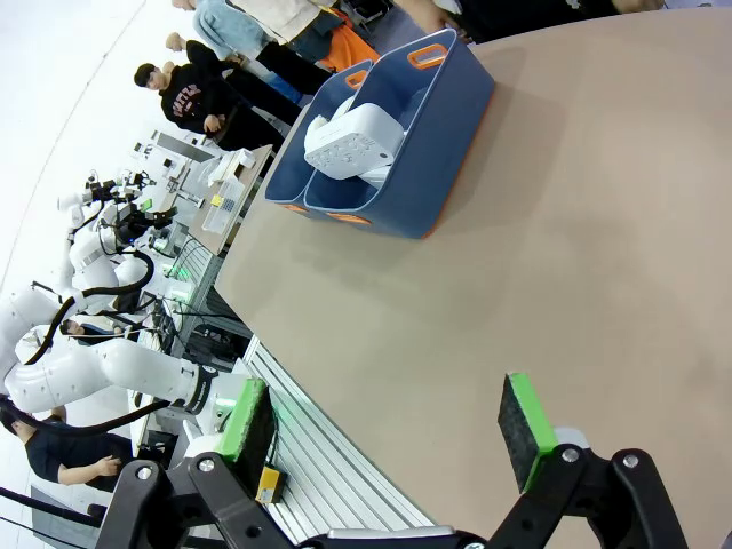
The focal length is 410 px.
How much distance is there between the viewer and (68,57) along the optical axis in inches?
132.15

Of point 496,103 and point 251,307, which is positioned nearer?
point 496,103

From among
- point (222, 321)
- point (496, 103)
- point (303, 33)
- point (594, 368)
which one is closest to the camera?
point (594, 368)

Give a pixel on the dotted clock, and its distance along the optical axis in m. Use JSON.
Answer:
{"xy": [349, 137], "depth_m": 0.475}

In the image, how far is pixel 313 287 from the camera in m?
0.641

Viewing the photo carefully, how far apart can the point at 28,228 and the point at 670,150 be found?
562.1cm

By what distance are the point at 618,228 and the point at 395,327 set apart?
0.260 meters

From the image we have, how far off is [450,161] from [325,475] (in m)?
0.526

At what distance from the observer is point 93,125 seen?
3.792m

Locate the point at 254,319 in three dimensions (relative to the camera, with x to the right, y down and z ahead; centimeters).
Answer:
(-21.5, 7.1, 76.5)

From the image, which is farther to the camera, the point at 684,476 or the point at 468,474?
the point at 468,474

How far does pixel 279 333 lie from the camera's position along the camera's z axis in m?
0.664

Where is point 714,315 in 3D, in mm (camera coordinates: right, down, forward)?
(241, 23, 211)

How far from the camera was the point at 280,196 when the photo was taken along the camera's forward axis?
755 mm

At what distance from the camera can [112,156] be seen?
4.008 metres

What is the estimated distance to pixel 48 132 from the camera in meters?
3.559

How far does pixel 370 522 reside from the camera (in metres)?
0.533

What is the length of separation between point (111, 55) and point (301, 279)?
4.882 meters
